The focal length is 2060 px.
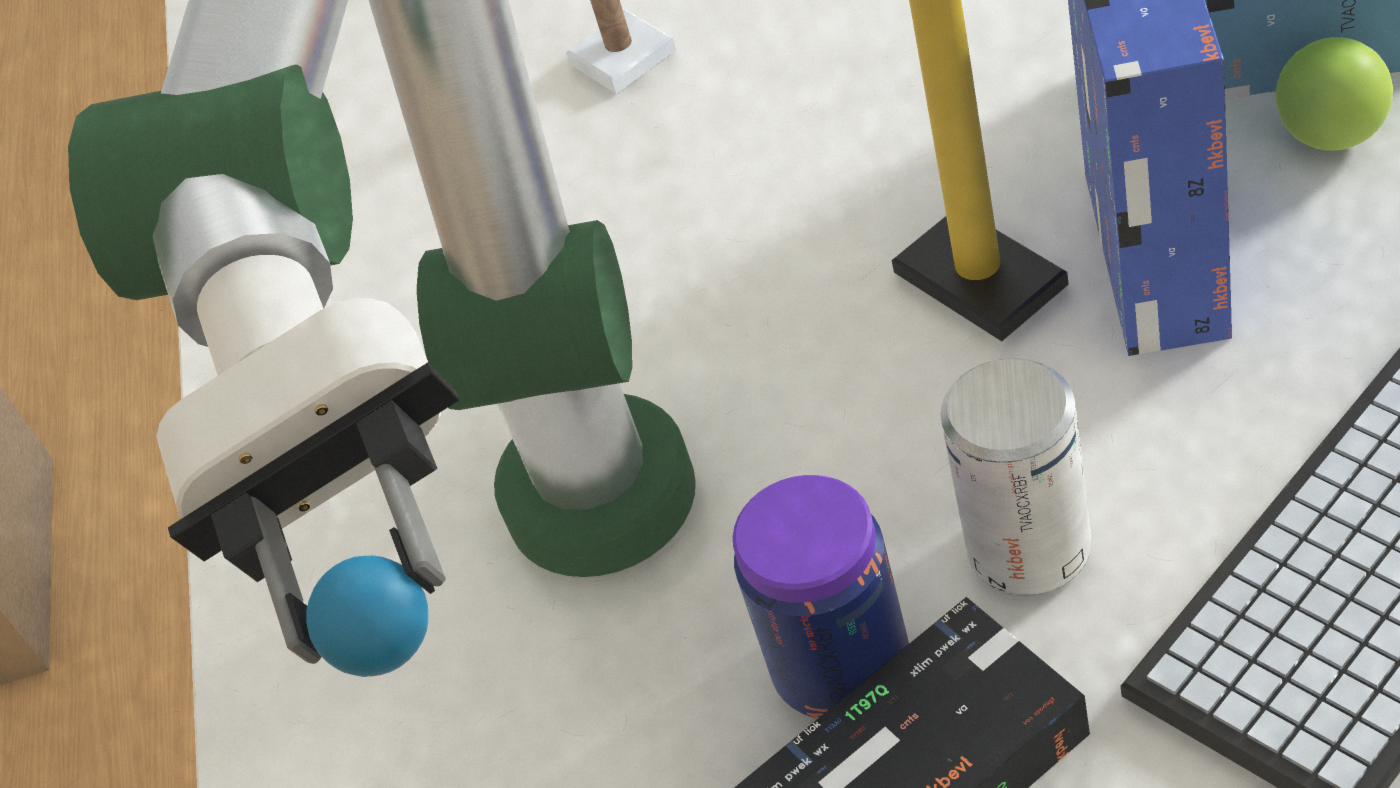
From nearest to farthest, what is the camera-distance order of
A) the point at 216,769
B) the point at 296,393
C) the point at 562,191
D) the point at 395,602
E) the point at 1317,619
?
the point at 395,602 → the point at 296,393 → the point at 1317,619 → the point at 216,769 → the point at 562,191

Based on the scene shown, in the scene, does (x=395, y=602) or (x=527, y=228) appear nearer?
(x=395, y=602)

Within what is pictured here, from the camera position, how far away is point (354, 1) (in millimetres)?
1557

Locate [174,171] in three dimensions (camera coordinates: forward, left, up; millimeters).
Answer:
(836, 213, 90)

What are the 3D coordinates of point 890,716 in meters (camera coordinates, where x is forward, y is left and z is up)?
(1.011, -0.093, -0.158)

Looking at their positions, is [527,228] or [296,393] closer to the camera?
[296,393]

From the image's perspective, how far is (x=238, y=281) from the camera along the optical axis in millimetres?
807

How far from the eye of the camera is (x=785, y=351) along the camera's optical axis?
1233 millimetres

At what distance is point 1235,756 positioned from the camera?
0.99 m

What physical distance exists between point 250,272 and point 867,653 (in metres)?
0.38

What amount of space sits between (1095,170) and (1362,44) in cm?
18.4

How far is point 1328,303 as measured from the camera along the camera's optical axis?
1169 mm

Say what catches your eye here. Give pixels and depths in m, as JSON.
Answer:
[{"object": "can", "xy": [1018, 475], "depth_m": 1.004}]

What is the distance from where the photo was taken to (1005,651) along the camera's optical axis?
3.350 ft

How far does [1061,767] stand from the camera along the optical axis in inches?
40.00

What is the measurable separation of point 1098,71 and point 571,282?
288 mm

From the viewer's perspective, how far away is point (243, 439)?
75.9 centimetres

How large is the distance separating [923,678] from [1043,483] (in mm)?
113
